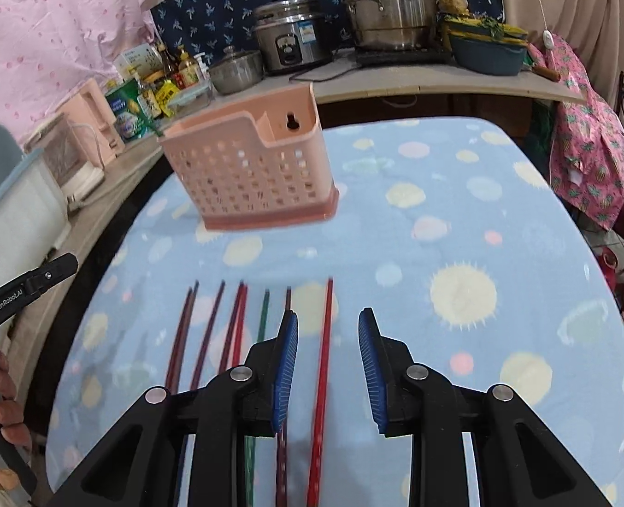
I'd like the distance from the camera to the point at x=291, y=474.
About 16.2 cm.

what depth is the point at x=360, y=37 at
About 64.9 cm.

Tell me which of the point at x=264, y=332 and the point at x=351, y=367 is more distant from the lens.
The point at x=264, y=332.

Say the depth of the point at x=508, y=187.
About 28.7 cm.

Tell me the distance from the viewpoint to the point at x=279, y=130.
About 30.9 cm.

